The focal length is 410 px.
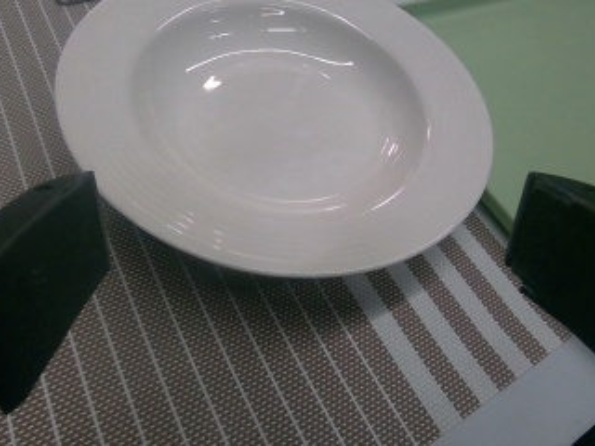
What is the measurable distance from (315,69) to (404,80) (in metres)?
0.054

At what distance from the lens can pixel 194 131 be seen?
208mm

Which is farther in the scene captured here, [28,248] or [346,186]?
[346,186]

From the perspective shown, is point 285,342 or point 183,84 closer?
point 285,342

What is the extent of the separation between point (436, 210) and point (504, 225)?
0.205 feet

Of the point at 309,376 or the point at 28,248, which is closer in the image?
the point at 28,248

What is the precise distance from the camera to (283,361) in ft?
0.540

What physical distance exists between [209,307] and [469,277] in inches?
5.00

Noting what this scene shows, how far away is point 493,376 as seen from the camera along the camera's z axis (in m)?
0.179

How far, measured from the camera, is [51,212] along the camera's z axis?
0.067 meters

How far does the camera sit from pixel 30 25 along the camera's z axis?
0.778ft

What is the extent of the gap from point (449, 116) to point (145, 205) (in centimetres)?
16.2

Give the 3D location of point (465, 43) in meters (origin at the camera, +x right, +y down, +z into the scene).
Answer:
(0.122, -0.131, 0.298)

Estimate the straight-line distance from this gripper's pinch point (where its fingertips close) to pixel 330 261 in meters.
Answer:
0.055

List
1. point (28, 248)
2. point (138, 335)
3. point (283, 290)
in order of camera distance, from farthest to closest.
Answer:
point (283, 290)
point (138, 335)
point (28, 248)

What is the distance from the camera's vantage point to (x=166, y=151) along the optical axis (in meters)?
0.191

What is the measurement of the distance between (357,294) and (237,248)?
6.5 centimetres

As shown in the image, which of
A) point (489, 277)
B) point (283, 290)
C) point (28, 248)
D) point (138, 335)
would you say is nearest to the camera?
point (28, 248)

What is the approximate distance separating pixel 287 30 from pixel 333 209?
12.7 cm

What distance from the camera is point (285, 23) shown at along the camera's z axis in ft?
0.818

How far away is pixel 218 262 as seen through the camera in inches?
5.77

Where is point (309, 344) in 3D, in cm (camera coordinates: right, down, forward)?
(0.5, 5.1, 17.0)

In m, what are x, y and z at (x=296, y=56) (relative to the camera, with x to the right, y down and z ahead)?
(-0.001, -0.103, 0.250)

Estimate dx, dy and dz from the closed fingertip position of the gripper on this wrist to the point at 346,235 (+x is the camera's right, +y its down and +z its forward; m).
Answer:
(0.020, 0.010, 0.061)

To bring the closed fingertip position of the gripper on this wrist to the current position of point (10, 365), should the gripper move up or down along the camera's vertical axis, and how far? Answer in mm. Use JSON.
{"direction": "down", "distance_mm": 26}

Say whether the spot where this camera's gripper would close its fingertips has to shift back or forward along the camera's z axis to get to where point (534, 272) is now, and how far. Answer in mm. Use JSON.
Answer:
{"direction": "back", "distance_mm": 22}

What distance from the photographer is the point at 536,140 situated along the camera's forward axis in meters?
0.261
